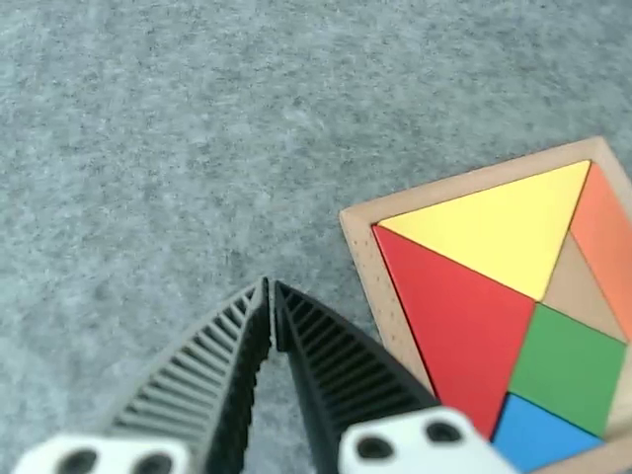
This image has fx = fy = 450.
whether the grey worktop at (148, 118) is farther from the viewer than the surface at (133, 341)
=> Yes.
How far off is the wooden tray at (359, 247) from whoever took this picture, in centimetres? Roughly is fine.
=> 17 centimetres or so.
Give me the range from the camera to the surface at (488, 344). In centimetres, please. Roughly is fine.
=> The camera is 16 centimetres from the surface at (488, 344).
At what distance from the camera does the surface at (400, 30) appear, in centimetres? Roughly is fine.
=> Roughly 21 centimetres from the viewpoint.
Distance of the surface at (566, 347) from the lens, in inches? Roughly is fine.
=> Depth: 7 inches.
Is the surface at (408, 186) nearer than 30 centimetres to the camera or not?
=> Yes.
